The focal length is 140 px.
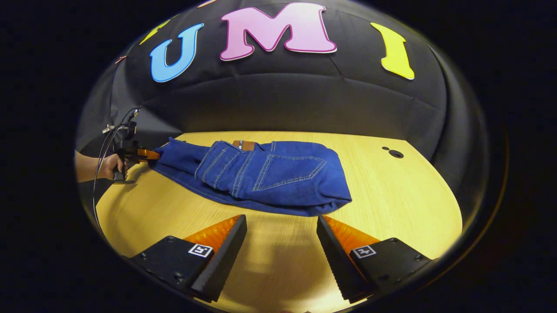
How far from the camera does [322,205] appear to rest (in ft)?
0.703

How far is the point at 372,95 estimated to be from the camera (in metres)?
0.339

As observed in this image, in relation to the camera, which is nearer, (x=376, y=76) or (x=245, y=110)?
(x=376, y=76)

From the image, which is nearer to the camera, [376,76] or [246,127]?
[376,76]

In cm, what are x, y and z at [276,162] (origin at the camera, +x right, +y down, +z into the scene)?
(-0.7, 0.6, 30.9)

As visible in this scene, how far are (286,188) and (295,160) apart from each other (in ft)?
0.330

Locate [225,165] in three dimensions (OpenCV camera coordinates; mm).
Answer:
(-112, 13, 276)

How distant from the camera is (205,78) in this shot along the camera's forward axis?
1.317 feet

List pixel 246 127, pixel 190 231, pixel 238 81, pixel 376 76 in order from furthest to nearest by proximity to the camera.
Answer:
pixel 246 127 → pixel 238 81 → pixel 376 76 → pixel 190 231

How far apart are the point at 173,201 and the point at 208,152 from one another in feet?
0.551

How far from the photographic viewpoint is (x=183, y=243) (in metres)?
0.063

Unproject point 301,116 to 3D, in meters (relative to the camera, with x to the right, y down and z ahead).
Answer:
(0.082, -0.180, 0.483)

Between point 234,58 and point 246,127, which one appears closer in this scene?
point 234,58

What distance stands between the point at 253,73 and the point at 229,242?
1.643ft

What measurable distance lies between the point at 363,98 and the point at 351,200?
1.245 feet

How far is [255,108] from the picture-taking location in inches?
19.49

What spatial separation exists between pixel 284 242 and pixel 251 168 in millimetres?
174

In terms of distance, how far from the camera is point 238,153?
1.014ft

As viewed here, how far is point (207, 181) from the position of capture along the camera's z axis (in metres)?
0.255

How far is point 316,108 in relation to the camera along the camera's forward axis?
444 mm

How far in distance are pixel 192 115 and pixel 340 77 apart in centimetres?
67.1

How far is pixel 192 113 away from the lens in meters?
0.555

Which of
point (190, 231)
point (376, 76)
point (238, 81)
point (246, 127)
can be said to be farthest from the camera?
point (246, 127)
